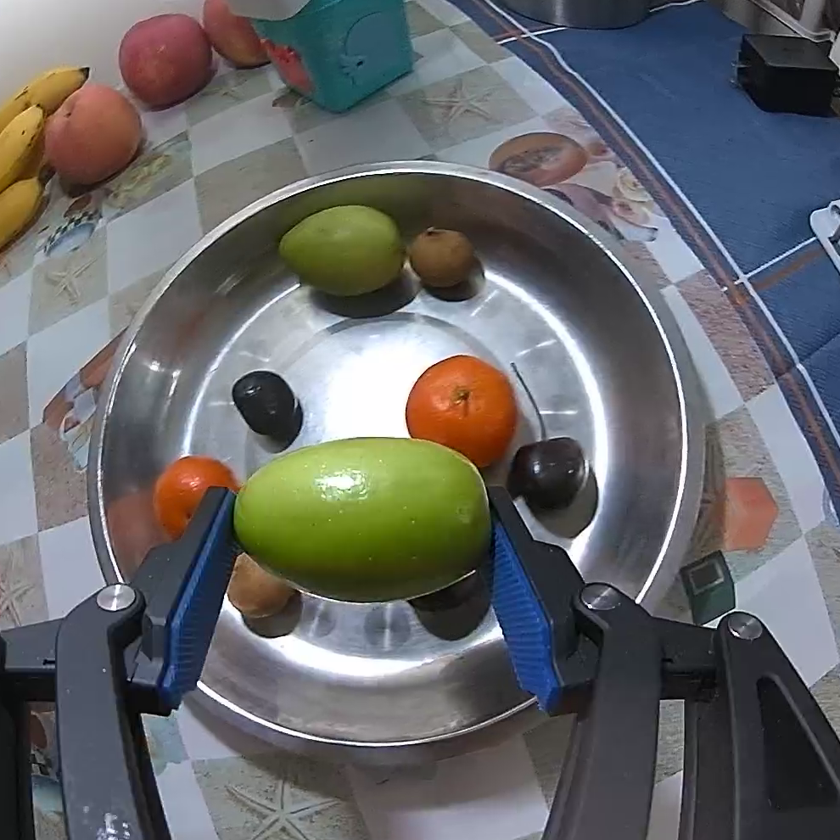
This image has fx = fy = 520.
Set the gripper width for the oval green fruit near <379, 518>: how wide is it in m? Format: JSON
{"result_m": 0.034}
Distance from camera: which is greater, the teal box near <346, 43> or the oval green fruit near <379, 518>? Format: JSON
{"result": "teal box"}
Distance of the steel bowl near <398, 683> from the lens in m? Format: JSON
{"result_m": 0.162}
